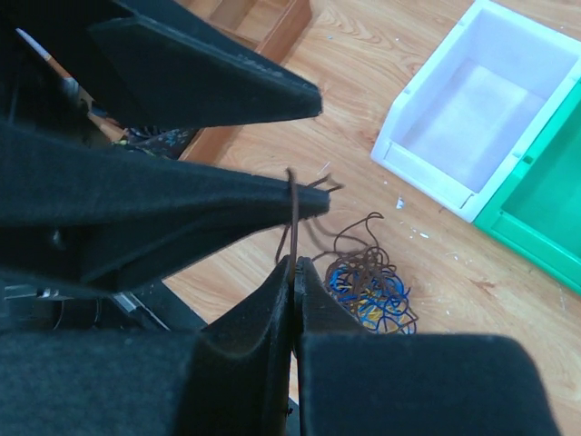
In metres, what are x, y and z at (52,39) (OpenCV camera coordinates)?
(-0.065, -0.049, 0.109)

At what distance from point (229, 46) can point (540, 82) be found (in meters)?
0.391

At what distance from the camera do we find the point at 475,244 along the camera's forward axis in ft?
1.255

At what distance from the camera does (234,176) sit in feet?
0.356

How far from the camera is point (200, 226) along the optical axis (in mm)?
124

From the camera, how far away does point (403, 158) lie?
14.90 inches

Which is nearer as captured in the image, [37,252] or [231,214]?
[37,252]

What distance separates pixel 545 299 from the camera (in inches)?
13.98

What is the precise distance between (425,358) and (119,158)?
7.9 cm

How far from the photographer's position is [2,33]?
0.330ft

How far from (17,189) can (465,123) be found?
428 mm

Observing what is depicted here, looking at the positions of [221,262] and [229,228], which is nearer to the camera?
[229,228]

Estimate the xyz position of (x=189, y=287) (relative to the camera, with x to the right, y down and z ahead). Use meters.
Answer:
(-0.112, 0.077, 0.441)

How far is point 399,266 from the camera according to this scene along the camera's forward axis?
0.394 metres

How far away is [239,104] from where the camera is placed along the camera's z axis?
138mm

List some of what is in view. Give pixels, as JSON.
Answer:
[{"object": "brown cable", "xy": [292, 218]}]

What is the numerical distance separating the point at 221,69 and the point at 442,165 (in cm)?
34.2

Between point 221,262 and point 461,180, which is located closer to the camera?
point 461,180
